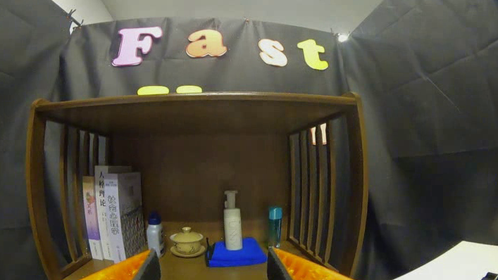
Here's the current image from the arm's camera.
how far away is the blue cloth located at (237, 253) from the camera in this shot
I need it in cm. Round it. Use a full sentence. The depth of the blue cloth located at (237, 253) is 48 cm.
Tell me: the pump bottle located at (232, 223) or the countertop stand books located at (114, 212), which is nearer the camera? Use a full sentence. Of the pump bottle located at (232, 223) and the countertop stand books located at (114, 212), the shallower in depth is the countertop stand books.
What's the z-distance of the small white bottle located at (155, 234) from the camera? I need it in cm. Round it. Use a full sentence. In this image, the depth of the small white bottle located at (155, 234) is roughly 46 cm.
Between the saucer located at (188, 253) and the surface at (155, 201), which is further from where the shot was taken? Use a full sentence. Of the surface at (155, 201) and the saucer located at (188, 253), the one farther from the camera is the surface at (155, 201).
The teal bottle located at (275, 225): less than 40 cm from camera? No.
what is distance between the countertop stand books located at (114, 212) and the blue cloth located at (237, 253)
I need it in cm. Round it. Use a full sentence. The real-world distance between the countertop stand books located at (114, 212) and the blue cloth located at (237, 253) is approximately 30 cm.
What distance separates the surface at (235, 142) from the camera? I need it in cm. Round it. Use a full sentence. Looking through the camera, the surface at (235, 142) is about 66 cm away.
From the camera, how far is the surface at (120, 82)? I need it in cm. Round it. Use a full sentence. From where the picture was taken, the surface at (120, 82) is about 111 cm away.
